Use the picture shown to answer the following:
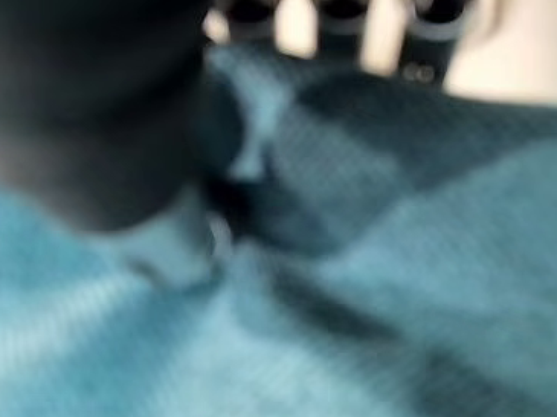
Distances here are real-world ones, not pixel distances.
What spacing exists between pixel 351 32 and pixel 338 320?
0.07 metres

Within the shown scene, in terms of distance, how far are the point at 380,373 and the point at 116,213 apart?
0.152 ft

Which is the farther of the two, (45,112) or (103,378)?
(103,378)

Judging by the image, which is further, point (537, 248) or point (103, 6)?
point (537, 248)

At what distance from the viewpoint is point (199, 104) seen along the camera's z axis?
0.07 meters

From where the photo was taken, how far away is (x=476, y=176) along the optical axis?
78mm

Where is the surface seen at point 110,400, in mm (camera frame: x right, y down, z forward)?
(-30, 34, 87)

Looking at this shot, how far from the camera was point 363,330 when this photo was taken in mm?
79

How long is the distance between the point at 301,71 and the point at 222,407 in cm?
6.1

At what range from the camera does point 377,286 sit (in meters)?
0.08

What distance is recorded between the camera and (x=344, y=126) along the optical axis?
85mm

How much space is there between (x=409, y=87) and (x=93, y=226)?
58 millimetres

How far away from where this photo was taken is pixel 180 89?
63 mm

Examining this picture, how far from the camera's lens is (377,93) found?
3.37 inches

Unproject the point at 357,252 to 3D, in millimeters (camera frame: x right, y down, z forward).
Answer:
(14, 8, 83)

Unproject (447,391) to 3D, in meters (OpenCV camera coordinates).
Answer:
(0.026, 0.028, 0.073)

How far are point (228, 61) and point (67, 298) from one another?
0.05 metres

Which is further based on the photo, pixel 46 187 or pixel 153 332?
pixel 153 332

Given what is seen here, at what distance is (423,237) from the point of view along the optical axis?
0.08 m

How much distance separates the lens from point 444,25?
100 millimetres

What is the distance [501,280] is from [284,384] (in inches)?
1.52
